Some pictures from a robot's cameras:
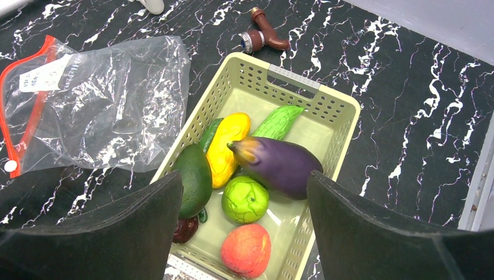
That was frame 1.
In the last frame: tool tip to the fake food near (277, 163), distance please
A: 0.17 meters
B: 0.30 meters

A

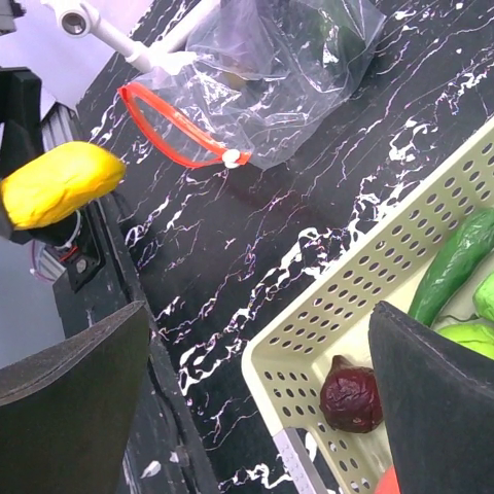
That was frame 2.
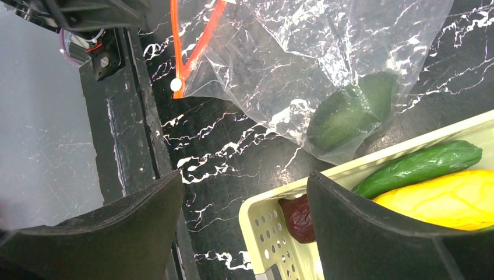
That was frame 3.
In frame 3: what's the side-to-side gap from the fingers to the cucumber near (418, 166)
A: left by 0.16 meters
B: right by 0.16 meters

B

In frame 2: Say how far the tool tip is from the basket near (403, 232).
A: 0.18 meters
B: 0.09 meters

A

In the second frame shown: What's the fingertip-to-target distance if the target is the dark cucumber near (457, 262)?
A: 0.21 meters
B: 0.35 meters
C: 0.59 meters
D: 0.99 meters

A

